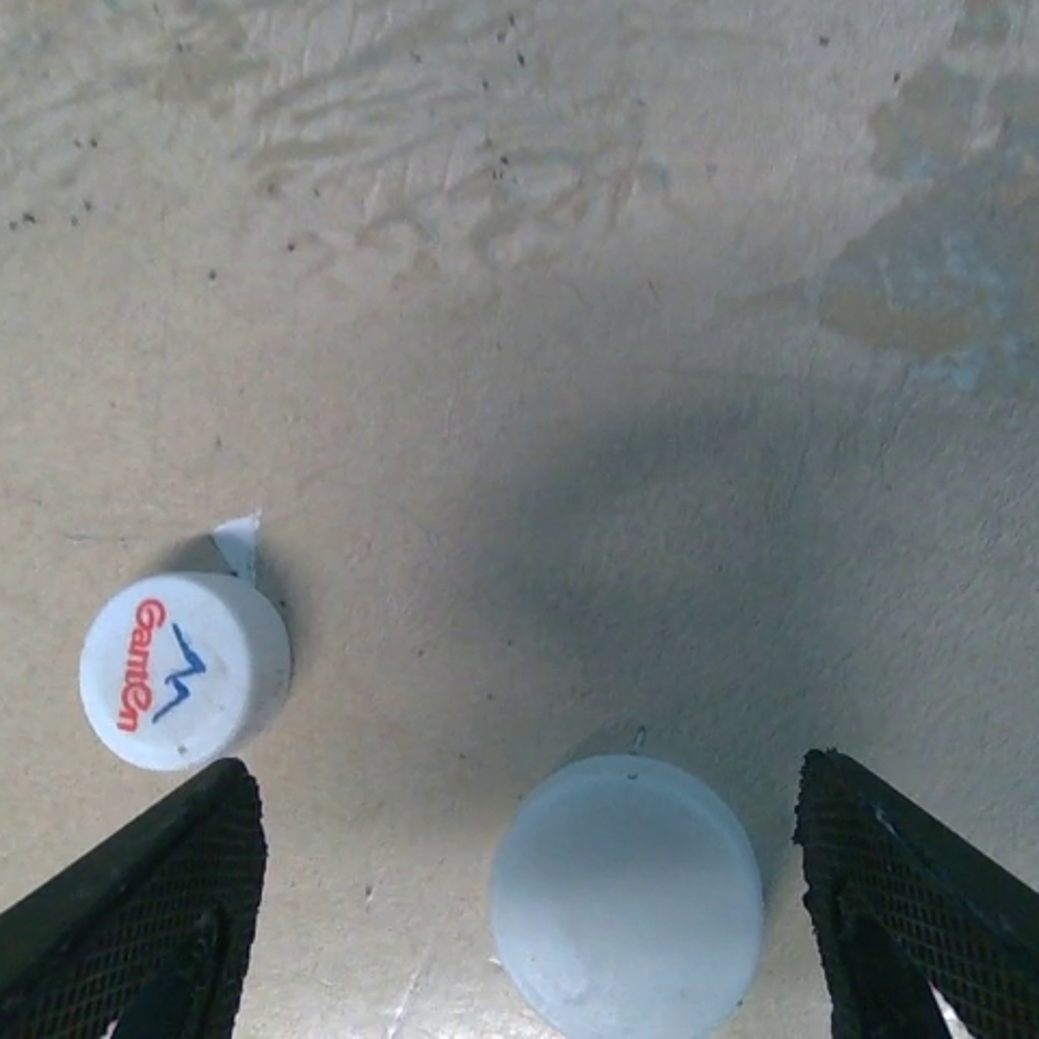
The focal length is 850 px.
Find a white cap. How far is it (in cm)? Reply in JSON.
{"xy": [187, 650], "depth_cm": 13.3}
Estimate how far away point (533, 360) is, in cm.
14.1
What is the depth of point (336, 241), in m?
0.15
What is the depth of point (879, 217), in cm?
13.2
